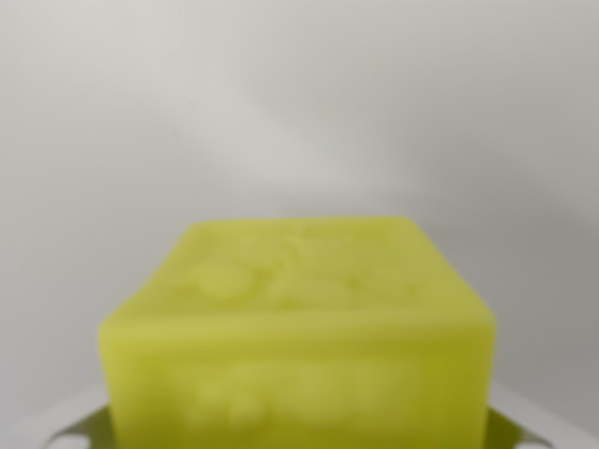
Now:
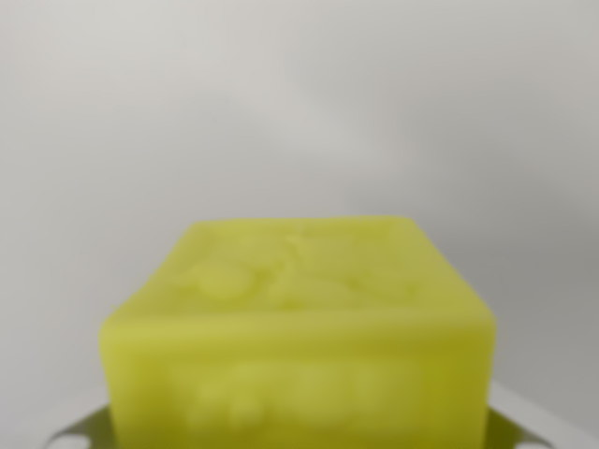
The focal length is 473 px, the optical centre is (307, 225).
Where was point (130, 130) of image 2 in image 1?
[55, 147]
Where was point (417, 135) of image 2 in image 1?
[466, 153]
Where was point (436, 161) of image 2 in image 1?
[492, 190]
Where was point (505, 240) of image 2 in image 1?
[585, 298]
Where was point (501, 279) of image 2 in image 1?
[575, 349]
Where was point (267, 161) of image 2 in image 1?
[252, 190]
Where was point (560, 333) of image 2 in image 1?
out of view
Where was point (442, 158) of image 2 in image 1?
[500, 186]
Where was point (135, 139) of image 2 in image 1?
[63, 161]
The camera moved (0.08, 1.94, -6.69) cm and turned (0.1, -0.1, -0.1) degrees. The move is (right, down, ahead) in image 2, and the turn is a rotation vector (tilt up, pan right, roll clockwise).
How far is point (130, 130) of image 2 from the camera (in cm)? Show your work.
Same point in image 1: (55, 147)
Lens distortion: small
Corrected for the turn = (55, 147) rotated by (-0.1, 0.1, 0.1) degrees = (56, 147)
Parallax in x = 56 - 130 = -74 px
Pixels from centre = 56 - 307 = -251 px
Depth = (focal length * move right - pixels from centre * move ahead) / parallax = (473 * 0.08 - (-251) * (-6.69)) / (-74) = (37.84 - 1679.19) / (-74) = -1641.35 / (-74) = 22.2 cm
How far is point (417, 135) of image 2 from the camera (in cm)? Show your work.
Same point in image 1: (466, 153)
Lens distortion: small
Corrected for the turn = (466, 153) rotated by (-0.1, 0.1, 0.1) degrees = (467, 154)
Parallax in x = 467 - 417 = 50 px
Pixels from centre = 467 - 307 = 160 px
Depth = (focal length * move right - pixels from centre * move ahead) / parallax = (473 * 0.08 - 160 * (-6.69)) / 50 = (37.84 - (-1070.4)) / 50 = 1108.24 / 50 = 22.2 cm
